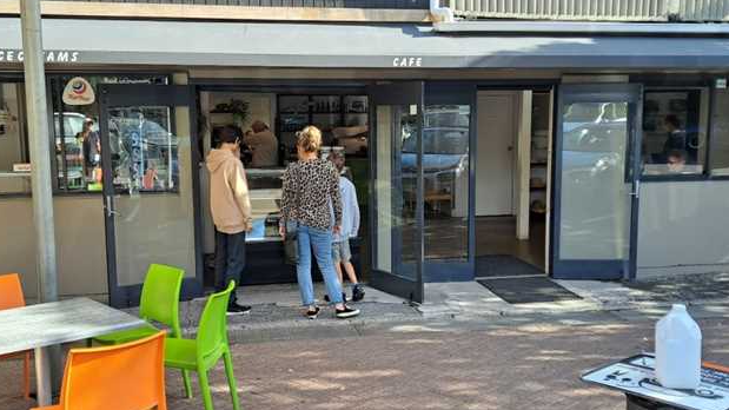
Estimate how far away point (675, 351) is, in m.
3.22
